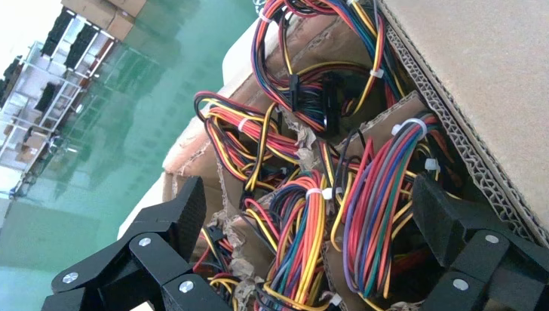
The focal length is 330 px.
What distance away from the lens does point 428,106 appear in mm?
164

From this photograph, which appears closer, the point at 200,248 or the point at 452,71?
the point at 452,71

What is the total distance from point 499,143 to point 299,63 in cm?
16.4

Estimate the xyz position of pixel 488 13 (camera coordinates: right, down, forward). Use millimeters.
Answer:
(103, -68, 155)

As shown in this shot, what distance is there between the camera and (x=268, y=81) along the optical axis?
247 mm

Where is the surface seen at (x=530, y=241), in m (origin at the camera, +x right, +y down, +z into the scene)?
(0.089, 0.030, 0.109)

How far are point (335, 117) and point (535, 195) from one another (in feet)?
0.510

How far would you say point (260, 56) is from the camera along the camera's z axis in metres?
0.249

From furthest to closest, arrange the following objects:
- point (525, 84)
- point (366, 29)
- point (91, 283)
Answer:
point (366, 29) > point (525, 84) > point (91, 283)

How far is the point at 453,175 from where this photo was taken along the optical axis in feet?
0.546

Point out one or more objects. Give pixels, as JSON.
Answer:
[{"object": "torn divider", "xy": [399, 113]}]

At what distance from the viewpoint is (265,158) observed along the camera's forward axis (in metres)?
0.243

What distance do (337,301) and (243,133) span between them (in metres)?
0.143

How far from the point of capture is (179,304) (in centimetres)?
8.0

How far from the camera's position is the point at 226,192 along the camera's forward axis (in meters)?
0.260

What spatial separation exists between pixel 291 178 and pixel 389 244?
0.394 feet

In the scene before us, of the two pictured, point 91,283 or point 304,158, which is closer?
point 91,283

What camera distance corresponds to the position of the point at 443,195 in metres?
0.128
